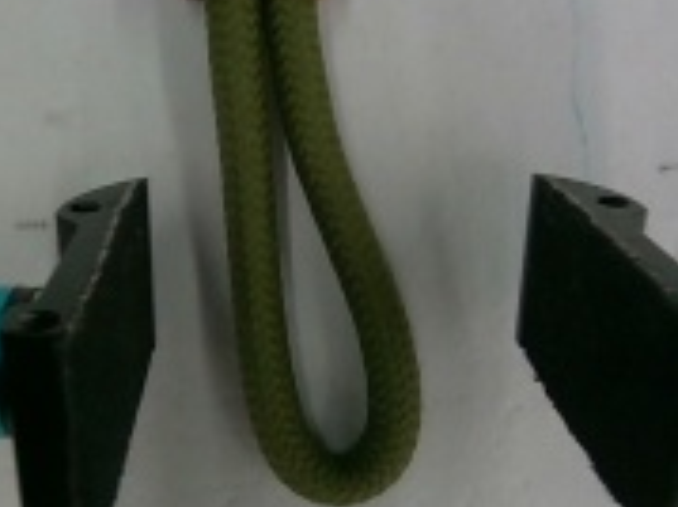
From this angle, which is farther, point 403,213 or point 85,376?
point 403,213

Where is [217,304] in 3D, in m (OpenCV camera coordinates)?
(-0.017, 0.007, 0.113)

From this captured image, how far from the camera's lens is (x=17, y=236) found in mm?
110

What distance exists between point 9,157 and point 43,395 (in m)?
0.056

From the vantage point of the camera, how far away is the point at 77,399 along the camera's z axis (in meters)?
0.065

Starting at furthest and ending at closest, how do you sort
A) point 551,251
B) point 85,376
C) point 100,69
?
1. point 100,69
2. point 551,251
3. point 85,376

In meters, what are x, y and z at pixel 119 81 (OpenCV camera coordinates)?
(-0.030, -0.024, 0.110)

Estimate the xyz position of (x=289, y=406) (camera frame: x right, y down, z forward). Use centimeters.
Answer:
(-0.7, 2.0, 10.9)

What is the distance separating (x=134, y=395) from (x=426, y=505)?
51 mm

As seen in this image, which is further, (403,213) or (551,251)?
(403,213)

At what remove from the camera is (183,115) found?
111 millimetres

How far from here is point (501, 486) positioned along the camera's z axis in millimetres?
120

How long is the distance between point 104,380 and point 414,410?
0.163 ft

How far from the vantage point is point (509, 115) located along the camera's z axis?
116mm

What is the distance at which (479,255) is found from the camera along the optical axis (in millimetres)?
117

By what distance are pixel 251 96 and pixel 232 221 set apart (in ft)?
0.054

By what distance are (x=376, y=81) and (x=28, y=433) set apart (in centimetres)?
6.9

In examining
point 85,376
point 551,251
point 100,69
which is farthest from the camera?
point 100,69

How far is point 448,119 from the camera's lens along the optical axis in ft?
0.378

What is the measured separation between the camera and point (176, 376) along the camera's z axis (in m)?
0.114

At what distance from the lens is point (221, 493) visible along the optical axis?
115 mm

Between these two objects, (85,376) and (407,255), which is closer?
(85,376)

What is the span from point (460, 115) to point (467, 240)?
0.68 inches
